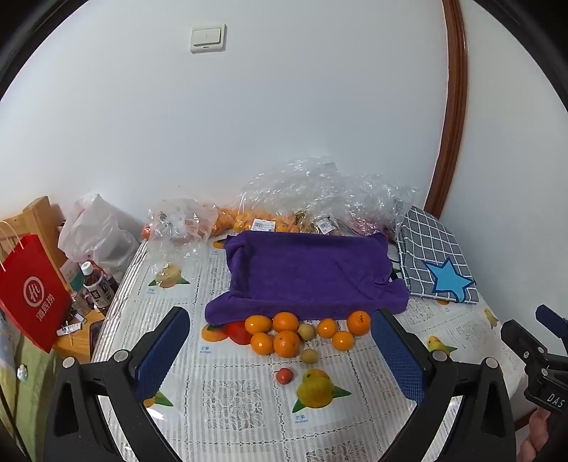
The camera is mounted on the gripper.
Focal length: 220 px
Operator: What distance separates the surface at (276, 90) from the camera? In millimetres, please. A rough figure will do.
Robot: 466 millimeters
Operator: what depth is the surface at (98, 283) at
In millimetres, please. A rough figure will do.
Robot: 365 millimeters
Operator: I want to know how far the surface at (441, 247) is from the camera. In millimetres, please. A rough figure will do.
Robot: 507 millimeters
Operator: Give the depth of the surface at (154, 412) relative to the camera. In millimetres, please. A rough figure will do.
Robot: 193 millimeters
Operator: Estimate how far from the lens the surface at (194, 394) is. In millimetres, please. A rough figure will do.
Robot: 231 millimeters
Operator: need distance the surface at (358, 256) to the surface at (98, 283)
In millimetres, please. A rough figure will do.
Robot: 624 millimeters
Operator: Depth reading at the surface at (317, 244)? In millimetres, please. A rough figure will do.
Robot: 519 millimeters
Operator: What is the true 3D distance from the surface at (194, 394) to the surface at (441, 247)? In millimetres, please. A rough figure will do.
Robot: 675 millimeters
